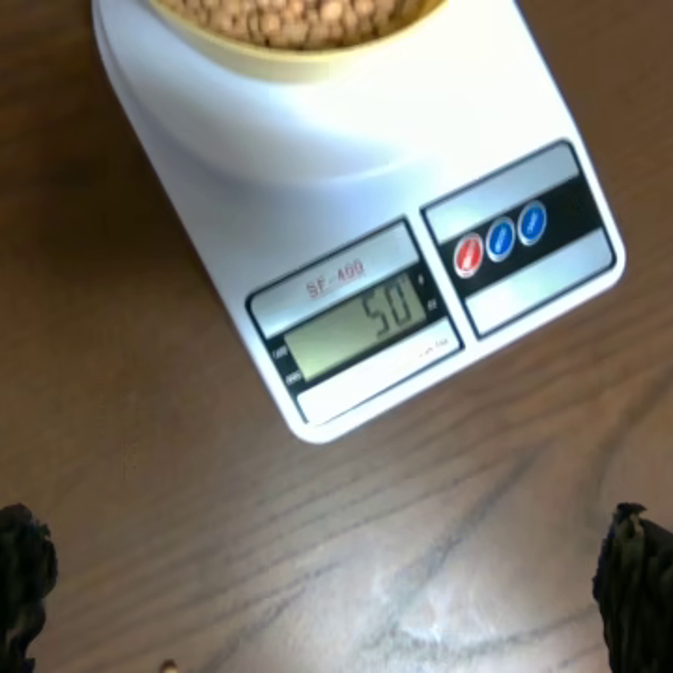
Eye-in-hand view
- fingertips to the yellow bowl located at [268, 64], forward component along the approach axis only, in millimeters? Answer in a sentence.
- In the pointing direction, the distance still to close between the jaws and the yellow bowl located at [268, 64] is 117 mm.
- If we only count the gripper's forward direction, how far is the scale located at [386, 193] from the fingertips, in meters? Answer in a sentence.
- The axial distance from the jaws to the scale located at [386, 193] is 0.153 m.
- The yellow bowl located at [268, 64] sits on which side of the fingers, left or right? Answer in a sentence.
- To reach the yellow bowl located at [268, 64], the hand has to go left.
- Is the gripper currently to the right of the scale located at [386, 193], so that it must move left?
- No
